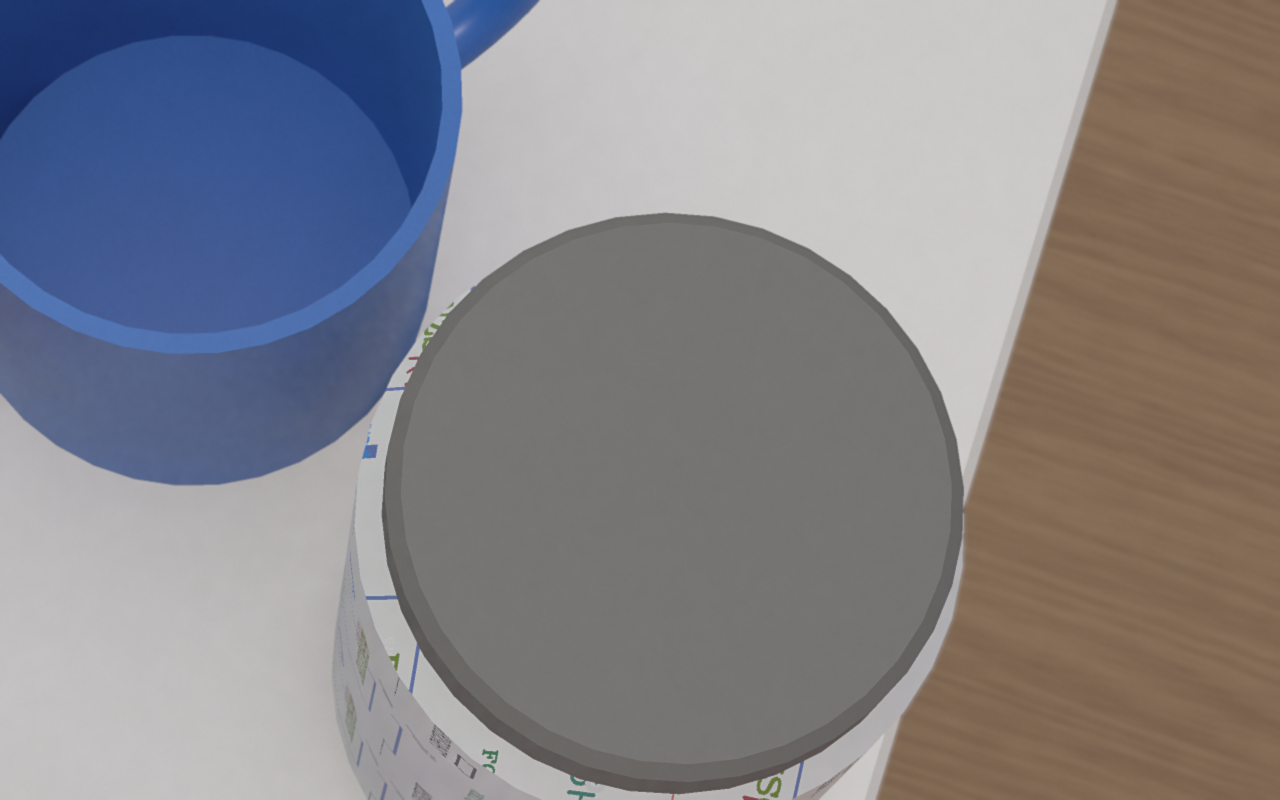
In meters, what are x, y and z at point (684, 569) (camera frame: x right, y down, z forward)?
(0.006, 0.022, 0.516)

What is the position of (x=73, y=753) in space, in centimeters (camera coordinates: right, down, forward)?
(-9.2, 5.8, 64.4)

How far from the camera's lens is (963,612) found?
1429 millimetres

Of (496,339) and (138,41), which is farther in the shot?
(138,41)

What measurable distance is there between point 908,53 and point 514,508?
19.9 cm

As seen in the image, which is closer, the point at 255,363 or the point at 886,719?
the point at 886,719

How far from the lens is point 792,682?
0.51 m

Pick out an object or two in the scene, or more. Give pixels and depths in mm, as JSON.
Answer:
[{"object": "jar", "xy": [647, 528], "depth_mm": 517}]

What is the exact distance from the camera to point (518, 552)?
51.4 centimetres

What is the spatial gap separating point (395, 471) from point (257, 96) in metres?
0.17

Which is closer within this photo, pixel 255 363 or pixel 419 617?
pixel 419 617

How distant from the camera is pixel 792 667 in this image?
20.24 inches

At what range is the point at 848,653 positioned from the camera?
1.691 feet

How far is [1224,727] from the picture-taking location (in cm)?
142.8

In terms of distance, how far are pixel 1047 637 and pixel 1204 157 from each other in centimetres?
19.5

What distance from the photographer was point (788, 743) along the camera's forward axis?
51.2 centimetres

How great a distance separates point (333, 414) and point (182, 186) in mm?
53

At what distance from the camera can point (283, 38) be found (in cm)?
66.5
